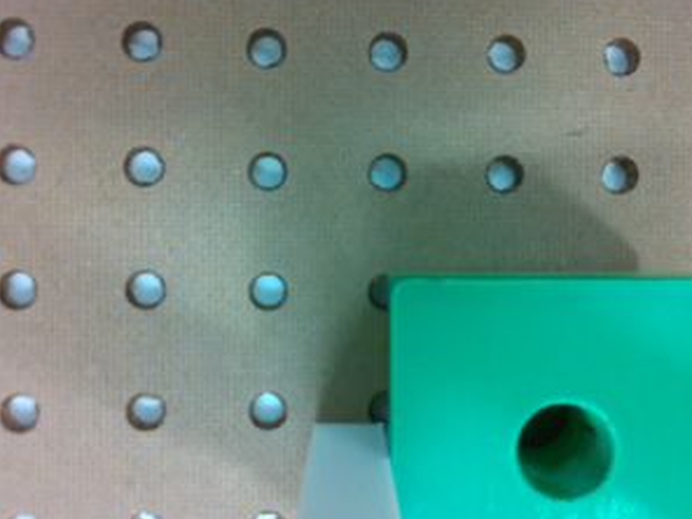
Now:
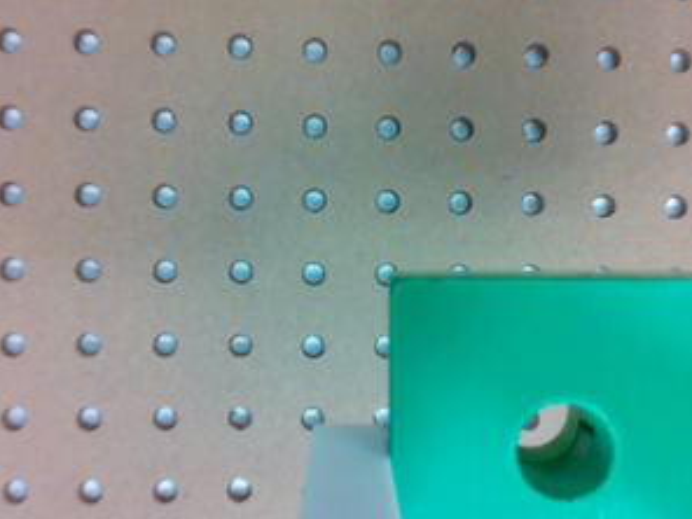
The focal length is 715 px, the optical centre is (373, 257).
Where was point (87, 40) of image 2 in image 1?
out of view
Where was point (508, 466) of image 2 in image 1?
moved
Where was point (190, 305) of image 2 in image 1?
[61, 346]
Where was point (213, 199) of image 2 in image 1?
[98, 170]
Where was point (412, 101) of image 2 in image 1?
[427, 8]
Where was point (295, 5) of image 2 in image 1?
out of view
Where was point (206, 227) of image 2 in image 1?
[87, 217]
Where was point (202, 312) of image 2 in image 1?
[82, 357]
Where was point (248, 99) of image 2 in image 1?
[154, 1]
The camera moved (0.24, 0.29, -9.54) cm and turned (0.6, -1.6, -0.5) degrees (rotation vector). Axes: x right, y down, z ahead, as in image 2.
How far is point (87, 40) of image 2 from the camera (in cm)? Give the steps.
Same point in image 1: out of view, so can't triangulate
Depth by eye ≈ 24.1 cm
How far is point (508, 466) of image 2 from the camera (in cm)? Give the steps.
Same point in image 1: it moved, so can't triangulate
Depth by eye ≈ 12.3 cm
